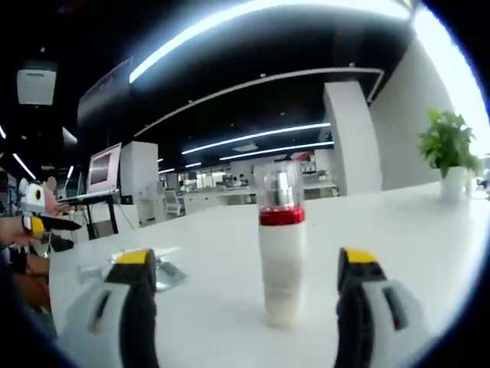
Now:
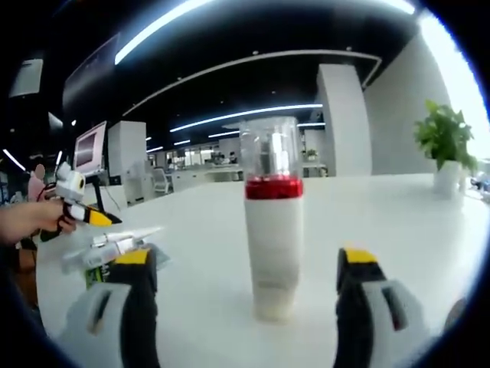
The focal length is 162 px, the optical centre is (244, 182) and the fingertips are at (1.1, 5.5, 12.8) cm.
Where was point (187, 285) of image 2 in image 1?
[202, 299]
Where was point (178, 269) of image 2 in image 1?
[193, 285]
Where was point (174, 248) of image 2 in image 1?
[190, 267]
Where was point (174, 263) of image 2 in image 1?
[190, 280]
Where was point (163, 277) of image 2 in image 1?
[179, 292]
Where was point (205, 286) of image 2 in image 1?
[219, 300]
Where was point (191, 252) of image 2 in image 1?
[207, 271]
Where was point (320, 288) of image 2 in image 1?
[325, 297]
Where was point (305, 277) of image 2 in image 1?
[311, 287]
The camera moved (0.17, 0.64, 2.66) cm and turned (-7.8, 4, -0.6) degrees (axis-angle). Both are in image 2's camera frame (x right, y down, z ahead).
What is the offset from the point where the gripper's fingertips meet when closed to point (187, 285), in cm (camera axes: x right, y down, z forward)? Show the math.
In image 1: (202, 299)
Lens distortion: too large to triangulate
Depth by eye ~ 17.2 cm
Right of the camera ~ -7.5 cm
Down from the camera ~ 13.6 cm
Offset = (right, down, depth) - fingertips = (-7.5, 13.6, 17.2) - (1.1, 5.5, 12.8) = (-8.6, 8.1, 4.4) cm
Would closing now pinch that exact spot? no
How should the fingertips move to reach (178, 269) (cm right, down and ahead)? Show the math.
In image 1: (193, 285)
Lens distortion: too large to triangulate
Depth by eye ~ 21.1 cm
Right of the camera ~ -10.3 cm
Down from the camera ~ 13.6 cm
Offset = (right, down, depth) - fingertips = (-10.3, 13.6, 21.1) - (1.1, 5.5, 12.8) = (-11.4, 8.1, 8.3) cm
Would closing now pinch that exact spot? no
